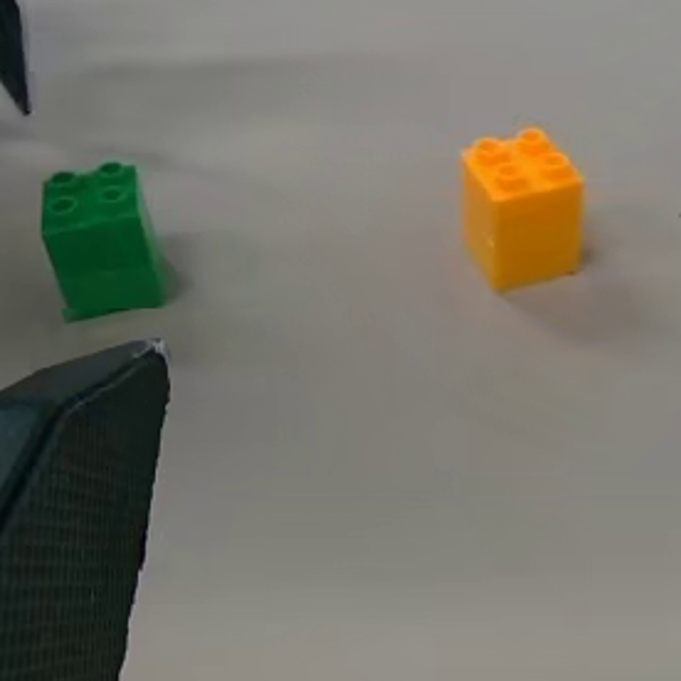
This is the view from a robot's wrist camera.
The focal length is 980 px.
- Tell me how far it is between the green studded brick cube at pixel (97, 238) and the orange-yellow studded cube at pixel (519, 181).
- 5 in
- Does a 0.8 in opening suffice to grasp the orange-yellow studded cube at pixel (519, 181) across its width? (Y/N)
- N
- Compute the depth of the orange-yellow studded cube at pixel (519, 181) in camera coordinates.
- 11 in
